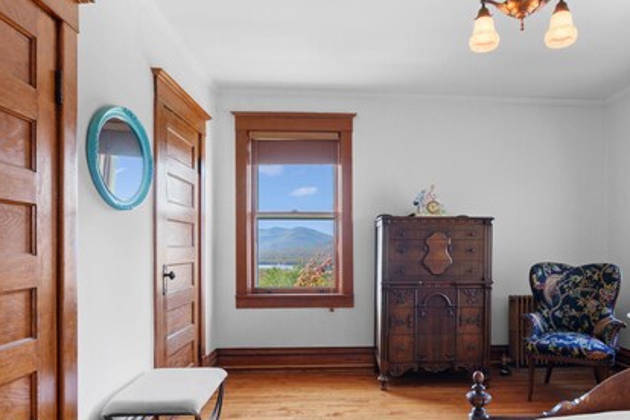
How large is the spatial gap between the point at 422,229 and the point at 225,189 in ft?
6.25

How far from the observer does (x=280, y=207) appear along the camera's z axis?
440 centimetres

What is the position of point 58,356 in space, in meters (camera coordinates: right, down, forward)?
(-1.00, 0.59, 1.80)

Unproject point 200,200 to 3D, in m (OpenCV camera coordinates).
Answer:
(-0.93, -0.07, 3.79)

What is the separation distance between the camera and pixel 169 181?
3.08m

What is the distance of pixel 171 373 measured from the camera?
2.45m

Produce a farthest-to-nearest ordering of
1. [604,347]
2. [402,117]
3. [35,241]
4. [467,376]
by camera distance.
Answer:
[402,117] → [467,376] → [604,347] → [35,241]

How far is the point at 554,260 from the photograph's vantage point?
4217 millimetres

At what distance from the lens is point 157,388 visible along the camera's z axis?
85.5 inches

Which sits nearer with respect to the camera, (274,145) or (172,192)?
(172,192)

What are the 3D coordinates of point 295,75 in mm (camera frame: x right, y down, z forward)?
(-145, -1145, 3969)

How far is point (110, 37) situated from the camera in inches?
93.0

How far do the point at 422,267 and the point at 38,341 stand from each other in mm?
2718

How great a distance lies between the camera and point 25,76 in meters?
1.74

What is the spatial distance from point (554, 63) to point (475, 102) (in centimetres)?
94

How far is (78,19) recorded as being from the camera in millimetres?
2055

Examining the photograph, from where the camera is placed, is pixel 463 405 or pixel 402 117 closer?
pixel 463 405

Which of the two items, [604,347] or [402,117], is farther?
[402,117]

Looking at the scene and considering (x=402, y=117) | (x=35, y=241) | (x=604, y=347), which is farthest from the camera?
(x=402, y=117)

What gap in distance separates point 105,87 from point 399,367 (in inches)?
112

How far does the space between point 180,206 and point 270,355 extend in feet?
5.75

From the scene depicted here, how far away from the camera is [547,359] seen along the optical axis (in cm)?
309

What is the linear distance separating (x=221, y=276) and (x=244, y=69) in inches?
73.5
